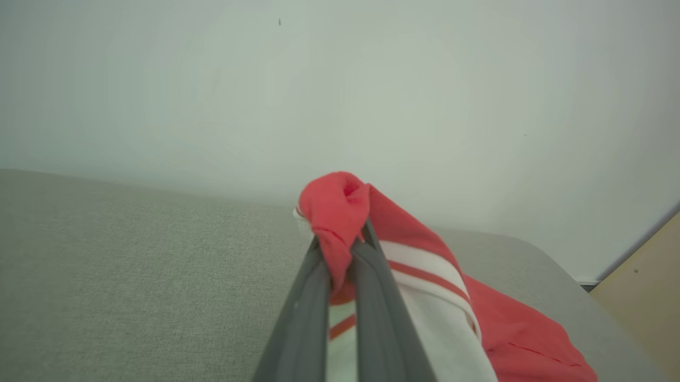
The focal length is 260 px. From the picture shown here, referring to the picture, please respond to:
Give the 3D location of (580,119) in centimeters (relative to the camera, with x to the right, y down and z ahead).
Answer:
(56.3, -19.8, 57.9)

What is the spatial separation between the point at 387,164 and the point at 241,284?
1.331ft

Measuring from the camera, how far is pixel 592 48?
1.582 feet

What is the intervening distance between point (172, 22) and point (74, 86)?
201 millimetres

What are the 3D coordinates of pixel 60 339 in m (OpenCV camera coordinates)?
(-0.216, 0.105, 0.186)

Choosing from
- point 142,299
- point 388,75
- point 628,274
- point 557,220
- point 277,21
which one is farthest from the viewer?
point 628,274

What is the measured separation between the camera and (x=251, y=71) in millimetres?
432

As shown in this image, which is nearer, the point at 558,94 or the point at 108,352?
the point at 108,352

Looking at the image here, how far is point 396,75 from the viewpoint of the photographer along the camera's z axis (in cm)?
47.1

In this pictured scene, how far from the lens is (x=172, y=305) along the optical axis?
233 millimetres

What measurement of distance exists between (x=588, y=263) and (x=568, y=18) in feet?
2.948

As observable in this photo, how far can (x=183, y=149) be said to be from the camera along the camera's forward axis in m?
0.486

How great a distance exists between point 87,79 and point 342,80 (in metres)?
0.421

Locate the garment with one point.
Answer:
(520, 339)

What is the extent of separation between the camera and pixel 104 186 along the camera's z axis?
0.341 meters

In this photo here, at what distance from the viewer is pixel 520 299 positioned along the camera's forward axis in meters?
0.398

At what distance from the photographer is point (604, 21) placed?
1.483 feet

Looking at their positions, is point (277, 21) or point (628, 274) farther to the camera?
point (628, 274)
